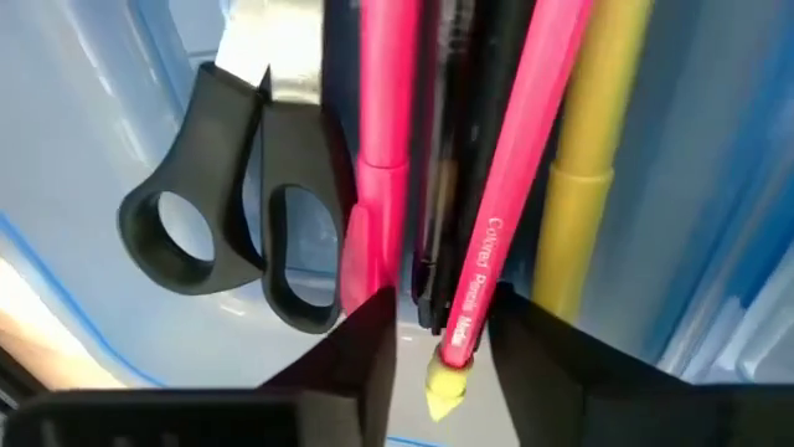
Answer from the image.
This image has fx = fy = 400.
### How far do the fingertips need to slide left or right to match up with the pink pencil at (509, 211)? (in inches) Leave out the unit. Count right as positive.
+0.5

